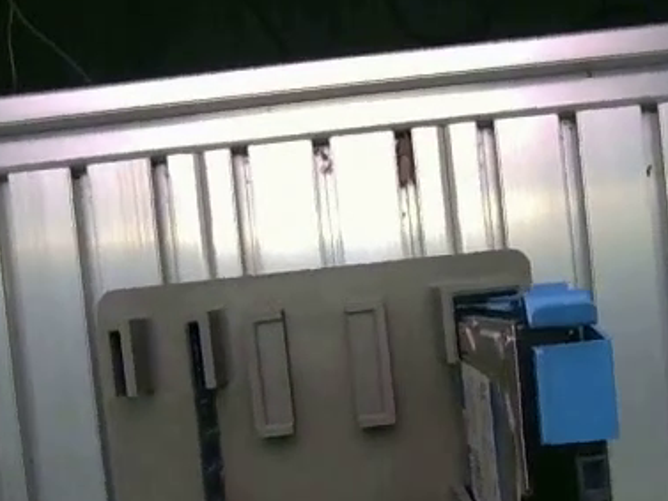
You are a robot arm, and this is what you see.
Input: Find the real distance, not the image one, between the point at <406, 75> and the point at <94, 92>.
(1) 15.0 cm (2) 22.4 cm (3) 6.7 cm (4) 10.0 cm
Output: (1)
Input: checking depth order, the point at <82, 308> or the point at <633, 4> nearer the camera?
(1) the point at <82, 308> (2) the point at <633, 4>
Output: (1)
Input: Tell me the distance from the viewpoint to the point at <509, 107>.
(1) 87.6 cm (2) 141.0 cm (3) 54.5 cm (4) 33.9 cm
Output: (4)
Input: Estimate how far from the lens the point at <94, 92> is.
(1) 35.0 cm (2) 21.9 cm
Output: (1)
